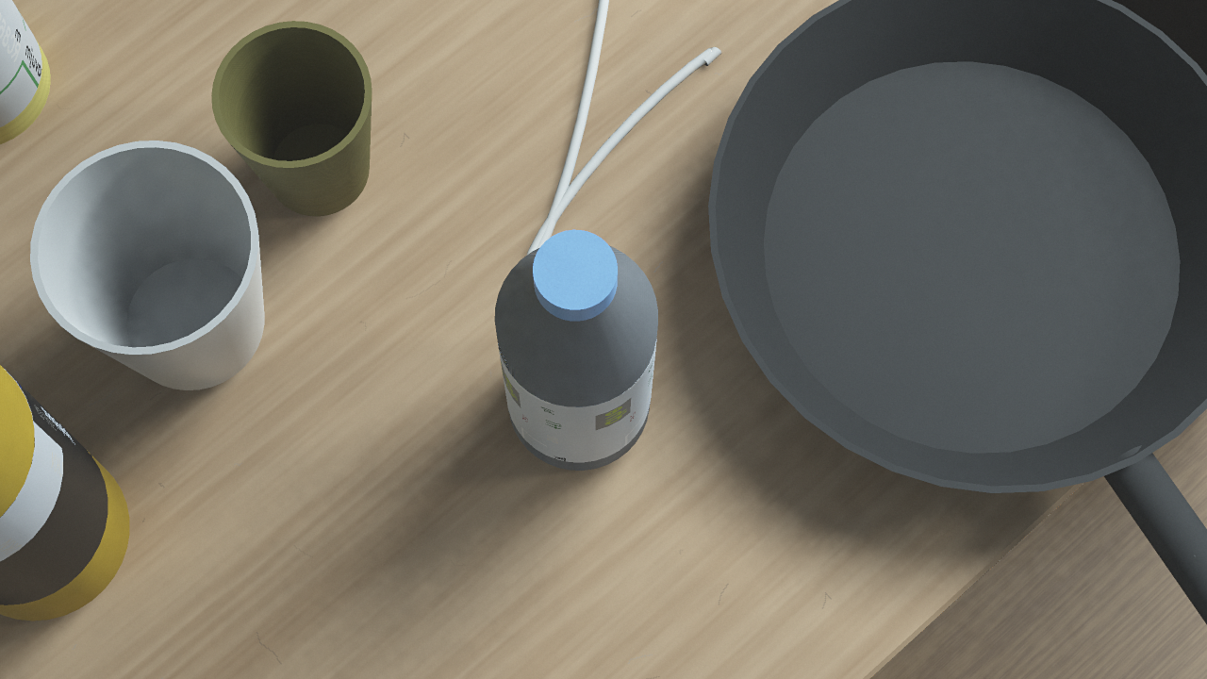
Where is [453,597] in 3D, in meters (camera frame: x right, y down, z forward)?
(-0.064, 0.110, 0.834)

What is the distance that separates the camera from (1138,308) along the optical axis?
869 millimetres

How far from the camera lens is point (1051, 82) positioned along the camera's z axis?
902mm

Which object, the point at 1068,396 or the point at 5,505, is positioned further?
the point at 1068,396

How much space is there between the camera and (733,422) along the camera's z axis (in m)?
0.857

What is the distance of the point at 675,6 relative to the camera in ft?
3.008

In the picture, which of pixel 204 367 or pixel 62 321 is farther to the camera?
pixel 204 367

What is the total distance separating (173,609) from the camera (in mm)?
832

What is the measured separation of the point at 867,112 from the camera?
0.897 metres

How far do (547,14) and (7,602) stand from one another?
0.358m

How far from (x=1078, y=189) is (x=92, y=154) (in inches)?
17.61

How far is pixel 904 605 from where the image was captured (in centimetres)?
83.4

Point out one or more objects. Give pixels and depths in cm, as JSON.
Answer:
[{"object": "pan", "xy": [980, 245], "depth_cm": 87.8}, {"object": "bottle", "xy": [577, 350], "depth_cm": 71.8}]

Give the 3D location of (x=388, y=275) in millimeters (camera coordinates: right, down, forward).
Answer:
(-96, -28, 877)

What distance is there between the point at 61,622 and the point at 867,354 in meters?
0.365

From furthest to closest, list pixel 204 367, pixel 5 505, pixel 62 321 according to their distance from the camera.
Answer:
pixel 204 367 → pixel 62 321 → pixel 5 505

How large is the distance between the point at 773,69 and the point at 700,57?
53 mm

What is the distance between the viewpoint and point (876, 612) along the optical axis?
83.3 cm
